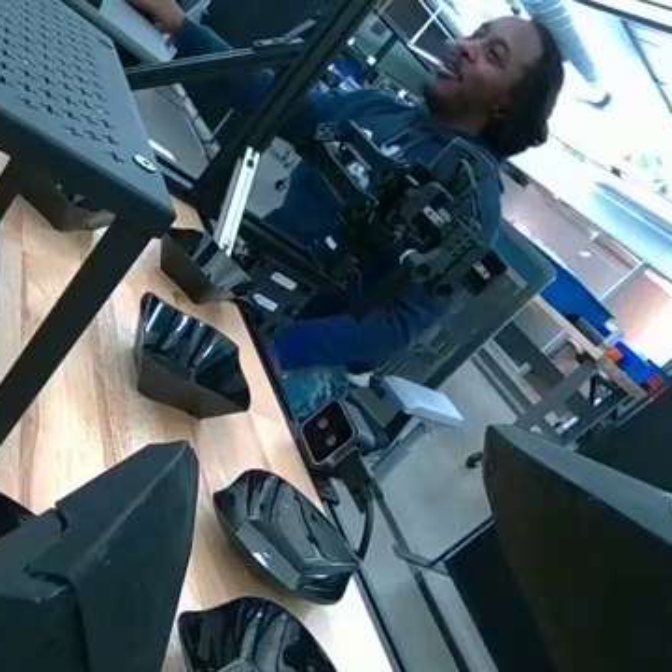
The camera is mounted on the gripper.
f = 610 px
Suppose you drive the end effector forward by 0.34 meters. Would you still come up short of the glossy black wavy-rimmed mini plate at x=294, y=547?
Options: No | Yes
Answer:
No
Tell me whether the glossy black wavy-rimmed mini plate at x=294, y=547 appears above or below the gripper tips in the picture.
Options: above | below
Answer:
below
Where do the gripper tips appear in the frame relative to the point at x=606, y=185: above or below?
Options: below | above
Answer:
below
